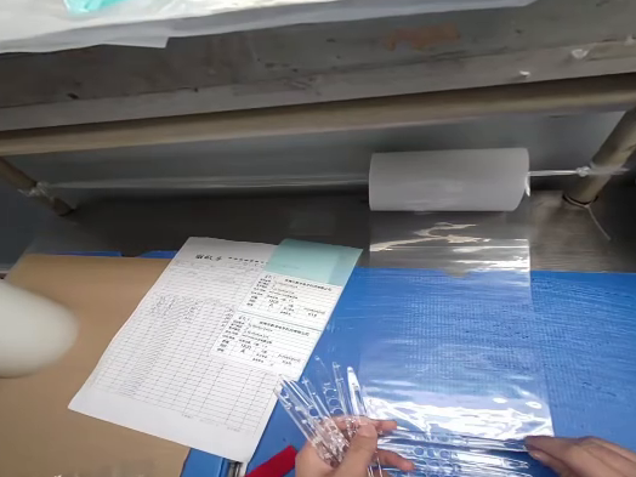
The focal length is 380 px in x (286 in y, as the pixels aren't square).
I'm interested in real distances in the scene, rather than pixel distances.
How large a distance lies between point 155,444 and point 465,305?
1.164ft

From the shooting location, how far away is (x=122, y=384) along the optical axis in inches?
14.68

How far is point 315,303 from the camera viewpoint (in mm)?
414

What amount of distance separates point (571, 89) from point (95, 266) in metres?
0.553

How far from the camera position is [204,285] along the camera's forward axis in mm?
454

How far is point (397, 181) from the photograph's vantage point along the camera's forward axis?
438 mm

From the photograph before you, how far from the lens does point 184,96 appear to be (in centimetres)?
20.0

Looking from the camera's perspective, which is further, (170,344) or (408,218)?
(408,218)

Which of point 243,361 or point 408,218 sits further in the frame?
point 408,218

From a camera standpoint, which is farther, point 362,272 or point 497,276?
point 362,272

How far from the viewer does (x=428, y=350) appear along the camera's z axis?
358 millimetres

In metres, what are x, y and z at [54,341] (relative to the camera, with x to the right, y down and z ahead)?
(-0.294, 0.152, 0.404)

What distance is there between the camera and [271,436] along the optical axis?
0.319m

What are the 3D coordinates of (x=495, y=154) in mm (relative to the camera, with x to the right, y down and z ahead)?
(186, -114, 425)

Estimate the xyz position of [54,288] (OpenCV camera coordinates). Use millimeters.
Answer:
(-356, 90, 503)

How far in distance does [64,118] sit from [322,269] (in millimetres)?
301

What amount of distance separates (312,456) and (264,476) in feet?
0.279

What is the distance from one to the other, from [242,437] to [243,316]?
0.518 feet

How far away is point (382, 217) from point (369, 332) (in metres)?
0.185

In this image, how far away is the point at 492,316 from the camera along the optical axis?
1.224 feet

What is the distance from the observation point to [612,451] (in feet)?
0.767
